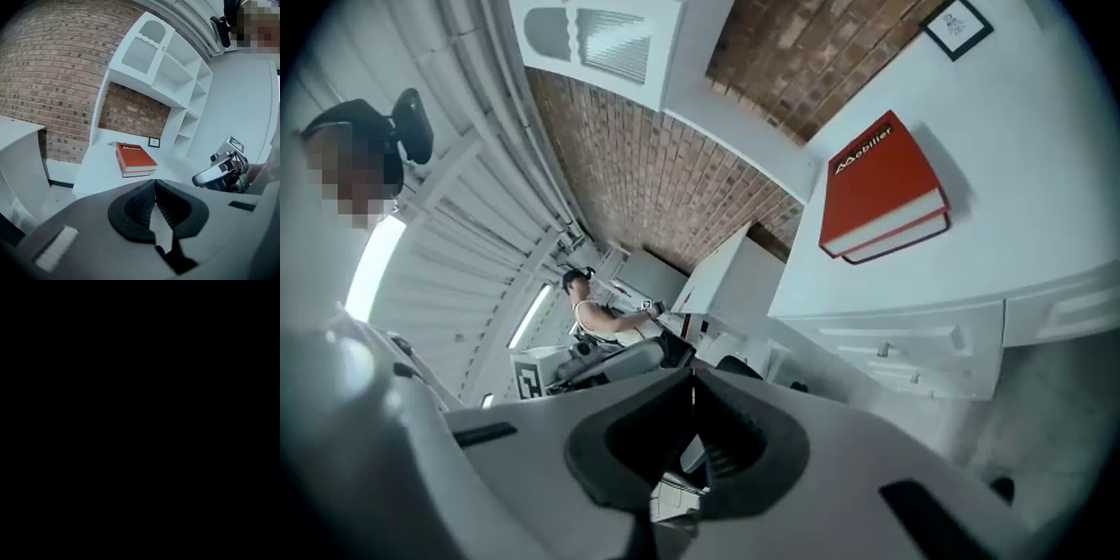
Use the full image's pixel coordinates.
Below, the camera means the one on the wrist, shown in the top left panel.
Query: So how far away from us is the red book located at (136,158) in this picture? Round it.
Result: Approximately 0.42 metres
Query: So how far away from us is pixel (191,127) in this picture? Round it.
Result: Approximately 0.88 metres
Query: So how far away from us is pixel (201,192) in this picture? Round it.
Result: Approximately 0.05 metres
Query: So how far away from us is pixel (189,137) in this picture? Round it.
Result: Approximately 0.88 metres
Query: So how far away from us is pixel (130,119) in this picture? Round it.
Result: Approximately 0.87 metres
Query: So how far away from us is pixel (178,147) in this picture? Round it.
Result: Approximately 1.02 metres
